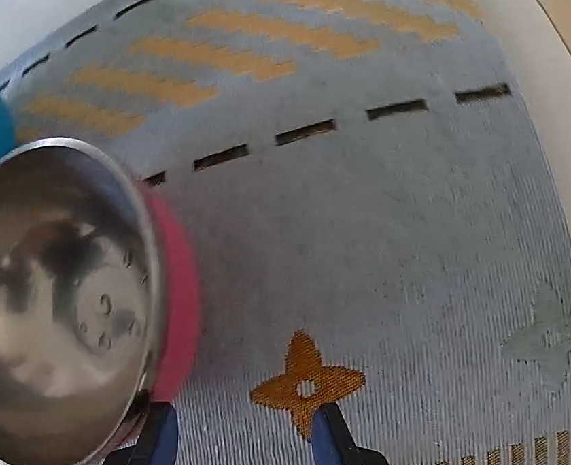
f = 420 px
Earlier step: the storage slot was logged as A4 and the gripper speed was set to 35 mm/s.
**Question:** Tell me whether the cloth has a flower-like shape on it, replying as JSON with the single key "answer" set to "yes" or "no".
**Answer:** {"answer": "yes"}

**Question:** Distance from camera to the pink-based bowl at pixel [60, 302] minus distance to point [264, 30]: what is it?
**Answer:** -55 mm

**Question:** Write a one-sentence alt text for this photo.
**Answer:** A shiny metal bowl with a pink outside sits on a grey patterned cloth, seen from above a gripper.

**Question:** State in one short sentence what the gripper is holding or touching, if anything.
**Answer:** The gripper doesn't appear to be holding anything, though one dark finger is right beside the bowl's rim.

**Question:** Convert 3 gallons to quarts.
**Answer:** 12 quarts

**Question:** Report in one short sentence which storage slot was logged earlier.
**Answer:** The storage slot logged earlier was A4.

